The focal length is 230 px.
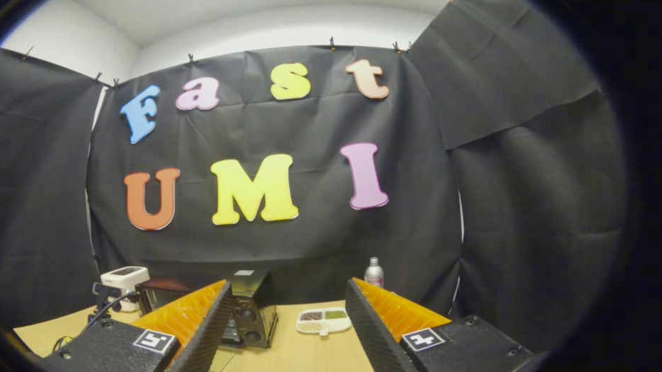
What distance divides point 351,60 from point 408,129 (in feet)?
1.622

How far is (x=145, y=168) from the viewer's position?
2.546 ft

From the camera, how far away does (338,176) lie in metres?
0.899

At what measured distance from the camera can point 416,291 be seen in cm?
84.6

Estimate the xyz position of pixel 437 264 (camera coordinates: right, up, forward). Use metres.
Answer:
(0.479, -0.369, 0.865)

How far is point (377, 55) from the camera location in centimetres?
104.7

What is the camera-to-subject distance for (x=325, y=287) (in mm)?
821

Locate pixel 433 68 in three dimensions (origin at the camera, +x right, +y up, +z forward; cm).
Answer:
(53.6, 64.2, 90.0)

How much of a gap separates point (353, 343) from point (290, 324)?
8.77 inches

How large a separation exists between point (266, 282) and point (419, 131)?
909 millimetres

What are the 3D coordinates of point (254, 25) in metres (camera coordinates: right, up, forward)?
(-0.439, 1.264, 1.134)

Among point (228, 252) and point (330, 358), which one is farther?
point (228, 252)

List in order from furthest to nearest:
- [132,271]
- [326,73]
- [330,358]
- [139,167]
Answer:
[326,73]
[139,167]
[132,271]
[330,358]

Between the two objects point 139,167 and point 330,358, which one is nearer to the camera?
point 330,358

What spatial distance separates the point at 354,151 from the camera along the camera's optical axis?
92.0cm

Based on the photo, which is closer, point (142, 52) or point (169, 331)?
point (169, 331)

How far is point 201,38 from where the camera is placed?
1084 millimetres

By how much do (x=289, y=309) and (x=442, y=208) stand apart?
755 mm

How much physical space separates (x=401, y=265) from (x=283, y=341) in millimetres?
576

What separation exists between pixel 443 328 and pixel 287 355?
1.729 feet

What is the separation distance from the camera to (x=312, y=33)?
110.9 centimetres

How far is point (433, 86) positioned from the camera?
0.937 meters

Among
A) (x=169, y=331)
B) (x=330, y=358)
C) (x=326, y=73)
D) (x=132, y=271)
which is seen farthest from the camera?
(x=326, y=73)
